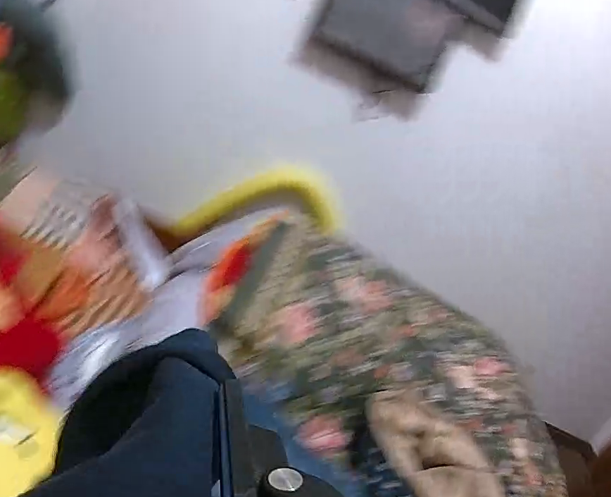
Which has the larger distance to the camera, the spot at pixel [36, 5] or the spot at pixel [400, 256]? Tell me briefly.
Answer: The spot at pixel [400, 256], by depth.
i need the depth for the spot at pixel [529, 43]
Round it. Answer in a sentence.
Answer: I'd say 1.2m.
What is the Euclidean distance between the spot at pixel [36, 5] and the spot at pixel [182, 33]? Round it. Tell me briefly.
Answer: Approximately 0.5m.
